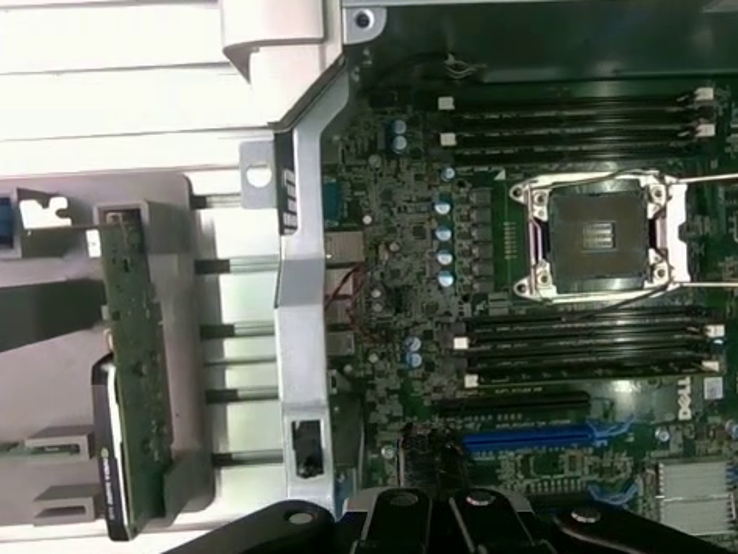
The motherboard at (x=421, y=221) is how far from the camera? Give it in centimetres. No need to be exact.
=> 36 centimetres
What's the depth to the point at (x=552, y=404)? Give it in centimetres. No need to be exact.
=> 36 centimetres
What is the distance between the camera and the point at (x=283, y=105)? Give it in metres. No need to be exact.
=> 0.21 metres
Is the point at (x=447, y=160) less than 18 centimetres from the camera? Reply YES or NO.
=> NO
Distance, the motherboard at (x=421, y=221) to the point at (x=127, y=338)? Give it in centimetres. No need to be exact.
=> 17 centimetres
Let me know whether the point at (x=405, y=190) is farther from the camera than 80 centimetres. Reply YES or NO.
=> NO
